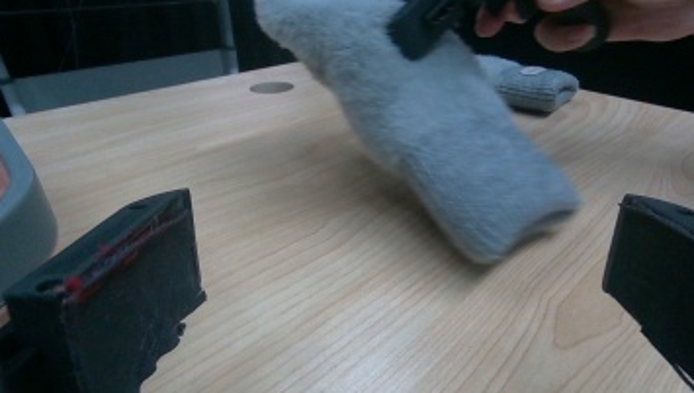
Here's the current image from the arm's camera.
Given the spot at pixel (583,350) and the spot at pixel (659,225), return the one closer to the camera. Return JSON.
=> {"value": "spot at pixel (659,225)"}
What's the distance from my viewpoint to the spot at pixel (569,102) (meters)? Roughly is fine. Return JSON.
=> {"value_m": 0.43}
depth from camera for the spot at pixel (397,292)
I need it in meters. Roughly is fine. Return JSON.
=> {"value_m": 0.19}
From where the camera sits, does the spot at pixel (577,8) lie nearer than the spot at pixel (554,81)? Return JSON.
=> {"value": true}
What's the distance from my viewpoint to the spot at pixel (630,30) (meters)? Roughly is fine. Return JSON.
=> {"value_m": 0.24}
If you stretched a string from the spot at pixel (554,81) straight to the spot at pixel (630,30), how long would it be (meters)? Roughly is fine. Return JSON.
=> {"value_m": 0.14}
